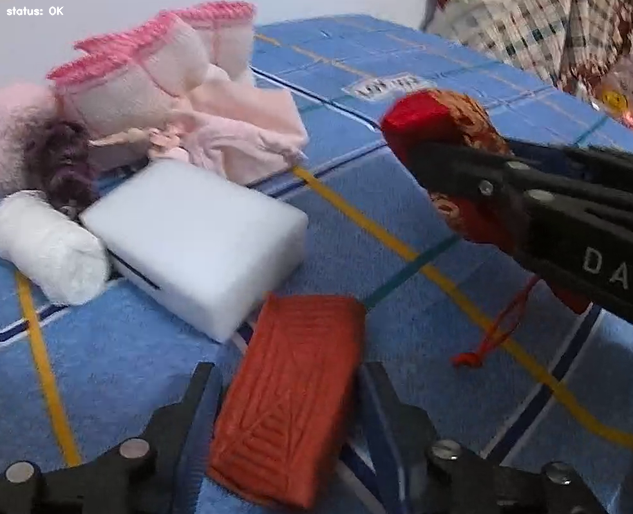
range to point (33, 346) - 132 mm.
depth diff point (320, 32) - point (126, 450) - 399 mm.
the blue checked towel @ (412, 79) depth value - 348 mm.
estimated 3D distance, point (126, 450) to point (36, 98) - 196 mm.
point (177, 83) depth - 192 mm.
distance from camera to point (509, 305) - 158 mm.
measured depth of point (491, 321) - 152 mm.
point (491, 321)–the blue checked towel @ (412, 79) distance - 279 mm.
